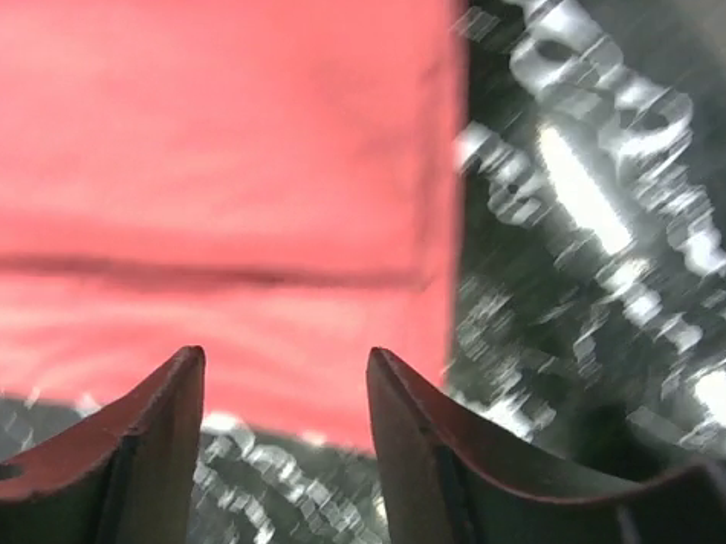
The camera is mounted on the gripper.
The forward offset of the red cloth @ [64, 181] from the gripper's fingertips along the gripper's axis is 16 cm.
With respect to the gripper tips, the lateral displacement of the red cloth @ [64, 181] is 12 cm to the left.
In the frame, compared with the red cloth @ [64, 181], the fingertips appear lower.
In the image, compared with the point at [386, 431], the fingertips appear higher.
